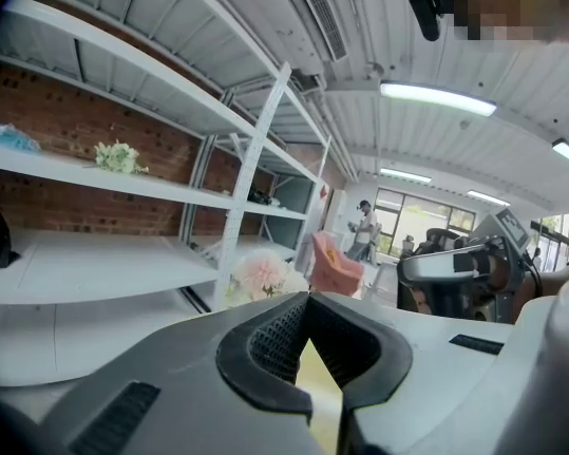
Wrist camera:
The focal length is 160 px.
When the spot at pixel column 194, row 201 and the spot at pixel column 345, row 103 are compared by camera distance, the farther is the spot at pixel column 345, row 103.
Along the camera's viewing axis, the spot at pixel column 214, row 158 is 4.3 feet out.
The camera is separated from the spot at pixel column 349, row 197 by 17.2 feet.
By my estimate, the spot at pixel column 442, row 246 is 1.6 feet from the camera.
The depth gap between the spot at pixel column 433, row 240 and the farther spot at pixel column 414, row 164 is 6.8 feet.
